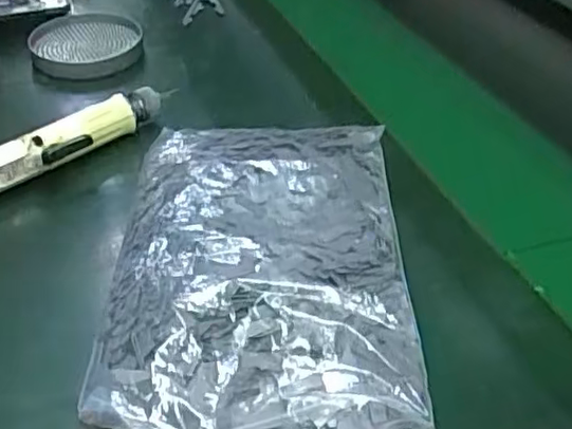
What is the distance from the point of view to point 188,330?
1.193ft

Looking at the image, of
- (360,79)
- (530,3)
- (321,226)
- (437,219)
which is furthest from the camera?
(530,3)

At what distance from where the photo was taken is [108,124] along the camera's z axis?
20.35 inches

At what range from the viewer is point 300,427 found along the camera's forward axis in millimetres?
348

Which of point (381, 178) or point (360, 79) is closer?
point (381, 178)

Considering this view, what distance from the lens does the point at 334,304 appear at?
0.39 m

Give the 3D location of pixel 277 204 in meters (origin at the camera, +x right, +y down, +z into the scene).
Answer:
(-0.006, -0.007, 0.453)

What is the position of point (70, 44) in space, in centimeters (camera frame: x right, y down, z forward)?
(-22.8, -17.9, 66.1)

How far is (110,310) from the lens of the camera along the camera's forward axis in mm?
382

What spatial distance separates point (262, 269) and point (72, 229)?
0.15m

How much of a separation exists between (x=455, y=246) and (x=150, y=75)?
0.35 m

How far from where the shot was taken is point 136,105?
21.25 inches

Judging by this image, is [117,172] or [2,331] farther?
[117,172]

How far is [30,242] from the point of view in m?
0.45

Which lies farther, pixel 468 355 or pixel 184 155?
pixel 184 155

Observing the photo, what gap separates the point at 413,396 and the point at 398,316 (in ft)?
0.17

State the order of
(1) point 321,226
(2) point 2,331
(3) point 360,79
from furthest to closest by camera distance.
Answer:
(3) point 360,79
(1) point 321,226
(2) point 2,331

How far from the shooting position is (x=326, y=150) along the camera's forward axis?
49.7cm

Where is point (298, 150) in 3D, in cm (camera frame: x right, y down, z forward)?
(0.9, -4.8, 49.4)

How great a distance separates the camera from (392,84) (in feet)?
2.16

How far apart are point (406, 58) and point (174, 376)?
435 mm

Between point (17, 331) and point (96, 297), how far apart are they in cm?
5.1

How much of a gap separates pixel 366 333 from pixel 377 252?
0.06 m
